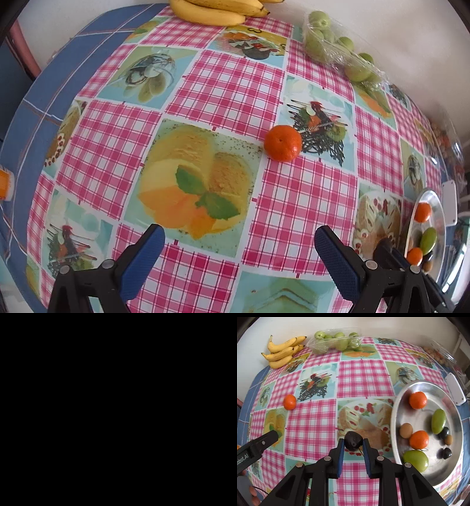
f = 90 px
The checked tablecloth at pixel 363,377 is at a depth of 21 cm.
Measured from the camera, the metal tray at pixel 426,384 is 15 cm away.
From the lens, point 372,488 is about 12 cm away.
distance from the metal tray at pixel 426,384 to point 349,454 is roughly 22 cm
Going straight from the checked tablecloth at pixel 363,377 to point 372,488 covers 23 cm.
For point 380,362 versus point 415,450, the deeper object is point 380,362.
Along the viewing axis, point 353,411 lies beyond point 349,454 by 3 cm.
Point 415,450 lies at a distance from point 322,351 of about 36 cm.
